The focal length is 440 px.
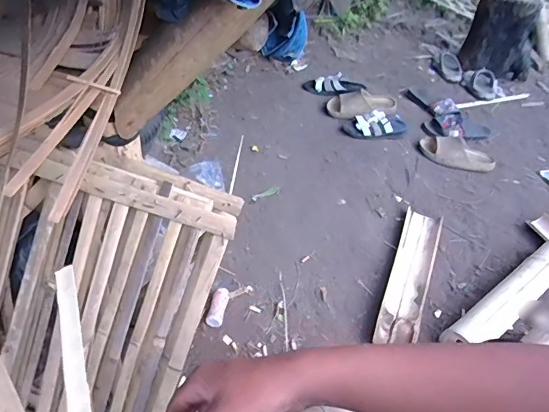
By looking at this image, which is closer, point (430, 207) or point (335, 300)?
point (335, 300)

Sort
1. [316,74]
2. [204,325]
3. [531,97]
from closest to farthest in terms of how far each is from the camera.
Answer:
[204,325] → [316,74] → [531,97]

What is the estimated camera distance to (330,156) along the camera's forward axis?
142.9 cm

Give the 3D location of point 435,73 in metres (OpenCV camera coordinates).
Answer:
(0.730, -0.600, 1.979)

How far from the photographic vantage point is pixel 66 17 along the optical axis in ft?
1.55

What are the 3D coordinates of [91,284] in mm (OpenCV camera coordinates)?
(-290, 125, 695)

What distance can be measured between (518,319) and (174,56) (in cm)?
99.5

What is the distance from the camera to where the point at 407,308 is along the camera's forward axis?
1056 millimetres

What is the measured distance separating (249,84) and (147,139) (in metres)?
0.62

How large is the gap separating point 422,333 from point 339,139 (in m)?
0.70

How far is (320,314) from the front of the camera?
1032 mm

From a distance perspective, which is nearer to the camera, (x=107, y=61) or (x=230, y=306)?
(x=107, y=61)

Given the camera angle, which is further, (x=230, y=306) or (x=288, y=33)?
(x=230, y=306)

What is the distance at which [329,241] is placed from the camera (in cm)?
120.0

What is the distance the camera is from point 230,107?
1.57 metres

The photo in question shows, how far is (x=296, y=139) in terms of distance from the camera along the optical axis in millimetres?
1459

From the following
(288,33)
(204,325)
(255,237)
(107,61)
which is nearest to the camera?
(107,61)

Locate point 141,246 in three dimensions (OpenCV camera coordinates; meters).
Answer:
(-0.208, 0.063, 0.684)

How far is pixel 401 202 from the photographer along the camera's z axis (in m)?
1.34

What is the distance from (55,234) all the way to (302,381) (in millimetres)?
516

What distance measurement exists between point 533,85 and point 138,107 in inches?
82.40

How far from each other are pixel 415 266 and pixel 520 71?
1387 millimetres

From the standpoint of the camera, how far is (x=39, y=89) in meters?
0.41
